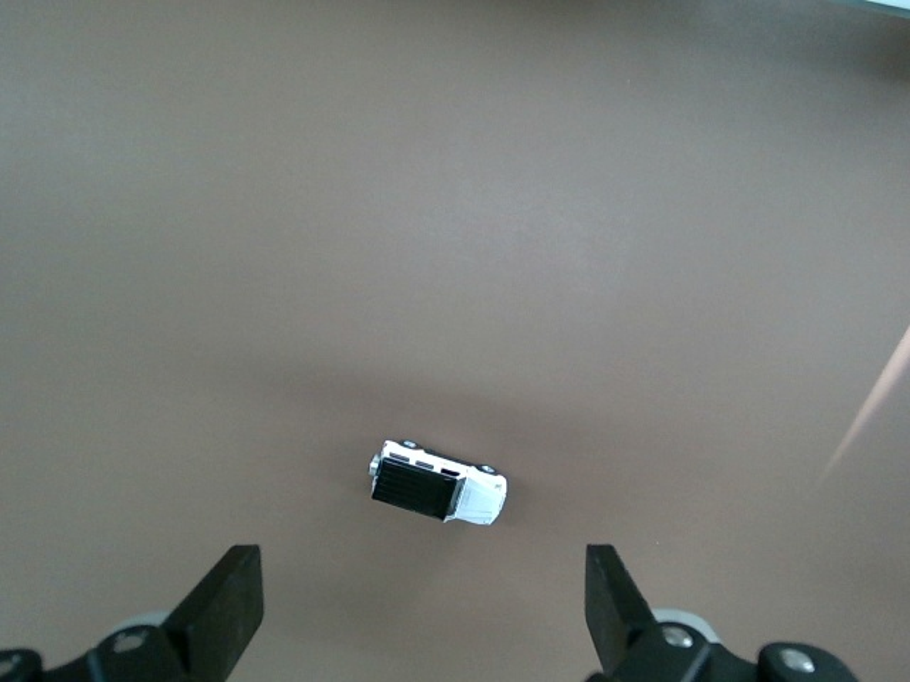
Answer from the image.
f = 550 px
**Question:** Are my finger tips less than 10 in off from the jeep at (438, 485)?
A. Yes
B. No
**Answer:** B

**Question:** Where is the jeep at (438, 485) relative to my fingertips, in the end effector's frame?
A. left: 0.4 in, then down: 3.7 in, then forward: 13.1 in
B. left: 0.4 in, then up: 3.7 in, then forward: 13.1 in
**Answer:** A

